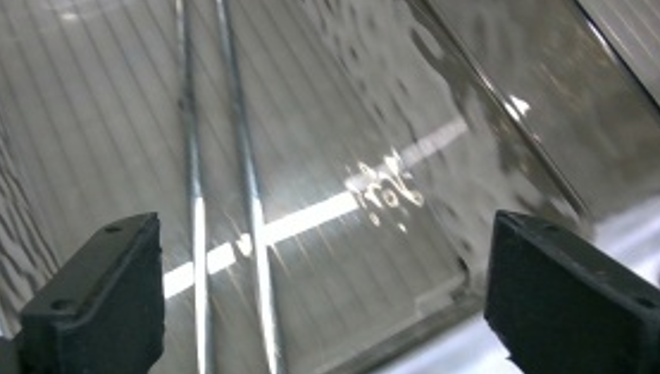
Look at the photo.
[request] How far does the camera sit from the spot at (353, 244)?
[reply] 21.9 cm.
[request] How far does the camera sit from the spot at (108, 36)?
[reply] 23.8 cm.
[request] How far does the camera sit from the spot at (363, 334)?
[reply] 20.6 cm.
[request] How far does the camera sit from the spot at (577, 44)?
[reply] 18.5 cm.
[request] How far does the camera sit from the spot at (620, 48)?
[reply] 27.9 cm.
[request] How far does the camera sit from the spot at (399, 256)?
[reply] 22.0 cm.
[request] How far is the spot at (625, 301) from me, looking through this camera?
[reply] 7.1 cm.
